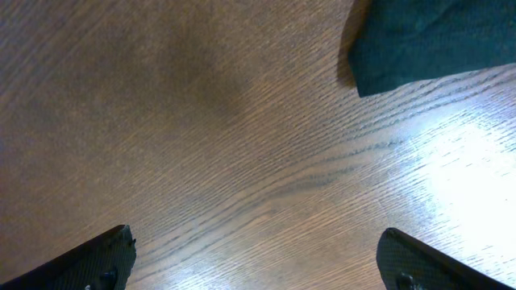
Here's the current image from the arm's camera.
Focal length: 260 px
the dark slate garment @ <427, 39> from fingertips, gripper axes (cm; count right and down and forward as positive)	(+9, -6, +8)
